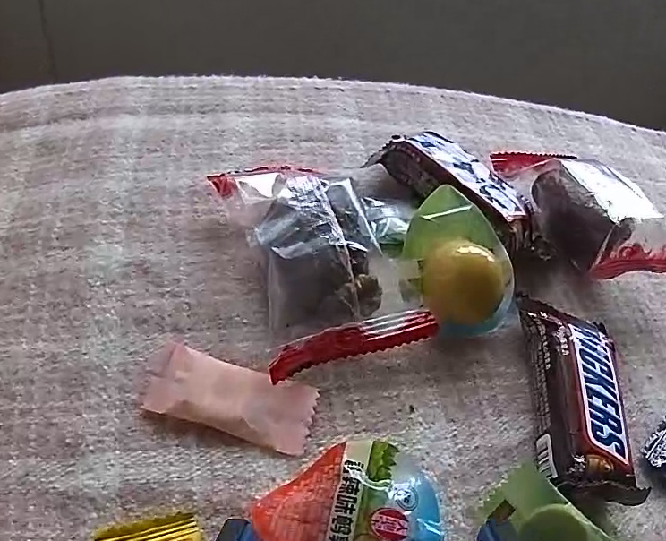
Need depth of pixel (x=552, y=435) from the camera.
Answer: The z-distance from the camera to pixel (x=552, y=435) is 14.9 centimetres.
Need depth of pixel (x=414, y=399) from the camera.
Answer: The z-distance from the camera to pixel (x=414, y=399) is 16.4 centimetres.
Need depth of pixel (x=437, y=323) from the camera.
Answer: The z-distance from the camera to pixel (x=437, y=323) is 17.1 centimetres.
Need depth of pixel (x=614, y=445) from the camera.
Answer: The z-distance from the camera to pixel (x=614, y=445) is 14.1 centimetres.
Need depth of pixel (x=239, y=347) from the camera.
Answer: The z-distance from the camera to pixel (x=239, y=347) is 16.6 centimetres.
